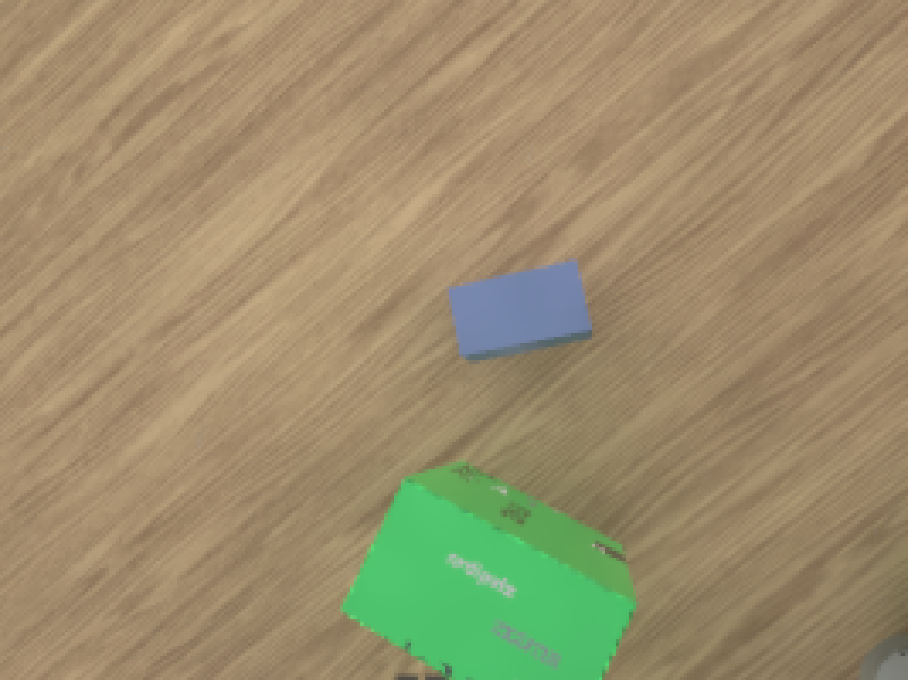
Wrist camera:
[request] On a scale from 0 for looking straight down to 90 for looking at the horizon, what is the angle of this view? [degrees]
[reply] 12°
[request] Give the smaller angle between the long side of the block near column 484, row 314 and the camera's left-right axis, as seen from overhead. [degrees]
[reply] 10°
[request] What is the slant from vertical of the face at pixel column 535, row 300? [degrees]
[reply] 90°
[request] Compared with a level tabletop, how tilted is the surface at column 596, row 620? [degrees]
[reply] 0°
